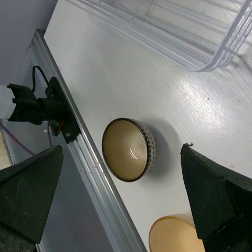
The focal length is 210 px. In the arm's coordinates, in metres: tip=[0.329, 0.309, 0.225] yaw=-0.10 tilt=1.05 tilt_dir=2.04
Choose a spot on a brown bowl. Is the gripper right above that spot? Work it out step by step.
Brown bowl: pixel (129, 149)
Where the gripper would land: (222, 132)
Gap right in the image ≈ -0.174 m
Gap up in the image ≈ -0.046 m
Image right, in the arm's axes = (cos(yaw), sin(yaw)) = (cos(-0.10), sin(-0.10)) = (0.995, -0.100)
Image up, in the arm's axes = (-sin(yaw), cos(yaw)) = (0.100, 0.995)
Move = gap right · image right + gap up · image up = -0.174 · (0.995, -0.100) + (-0.046) · (0.100, 0.995) = (-0.178, -0.028) m
Goal = tip + move = (0.329, 0.309) + (-0.178, -0.028) = (0.151, 0.281) m
Length of the move = √((-0.178)² + (-0.028)²) = 0.180 m
Lined up (within 0.02 m)? 0.180 ≥ 0.02, so no
